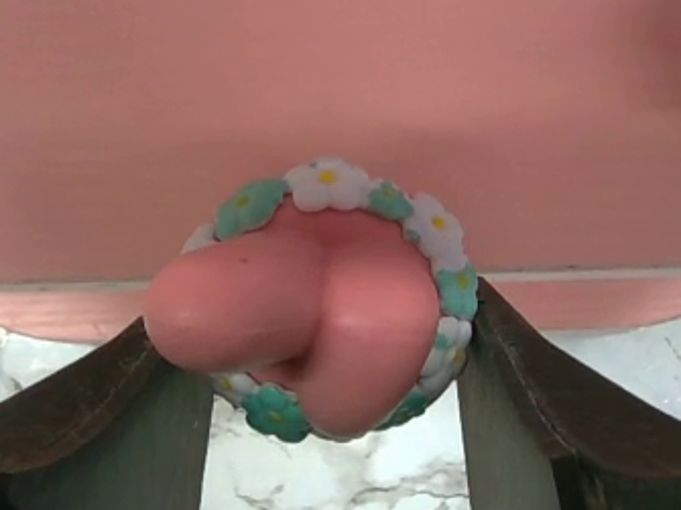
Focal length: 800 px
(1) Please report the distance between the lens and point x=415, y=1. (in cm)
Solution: I'd estimate 17.1 cm.
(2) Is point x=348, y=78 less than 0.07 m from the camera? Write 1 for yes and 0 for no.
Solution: 0
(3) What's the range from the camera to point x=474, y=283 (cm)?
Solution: It's roughly 12.0 cm from the lens.
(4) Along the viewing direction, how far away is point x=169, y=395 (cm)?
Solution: Roughly 10.9 cm from the viewpoint.
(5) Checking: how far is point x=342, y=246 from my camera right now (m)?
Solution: Point x=342, y=246 sits about 0.108 m away.
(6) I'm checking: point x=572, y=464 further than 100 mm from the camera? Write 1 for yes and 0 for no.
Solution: 0
